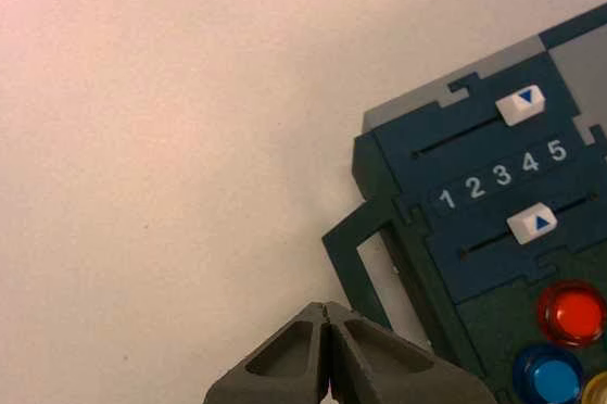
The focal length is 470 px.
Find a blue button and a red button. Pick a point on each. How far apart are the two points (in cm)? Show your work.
Blue button: pixel (555, 381), depth ≈ 21.8 cm
Red button: pixel (579, 314), depth ≈ 21.9 cm
Offset in the image plane ≈ 3.3 cm
Depth offset = 21.9 − 21.8 = 0.1 cm
Total distance = √(offset in the image plane² + depth offset²) = √(3.3² + 0.1²) = 3.3 cm
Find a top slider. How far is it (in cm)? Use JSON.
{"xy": [520, 105], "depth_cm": 22.4}
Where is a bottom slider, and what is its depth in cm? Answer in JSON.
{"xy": [532, 224], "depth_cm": 21.9}
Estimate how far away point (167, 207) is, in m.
0.340
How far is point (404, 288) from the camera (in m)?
0.288
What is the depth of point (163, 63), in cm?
35.2
